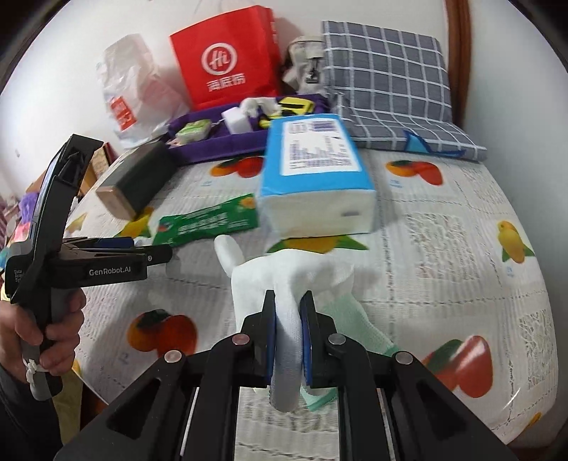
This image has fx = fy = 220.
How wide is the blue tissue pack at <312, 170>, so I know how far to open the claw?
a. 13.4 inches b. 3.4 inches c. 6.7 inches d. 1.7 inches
b
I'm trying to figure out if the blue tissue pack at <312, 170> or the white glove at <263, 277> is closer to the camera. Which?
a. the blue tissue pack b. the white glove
b
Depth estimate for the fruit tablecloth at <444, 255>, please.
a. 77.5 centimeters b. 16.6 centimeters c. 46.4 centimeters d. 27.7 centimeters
b
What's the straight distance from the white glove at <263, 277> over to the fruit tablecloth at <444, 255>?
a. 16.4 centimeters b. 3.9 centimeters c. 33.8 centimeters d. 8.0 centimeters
a
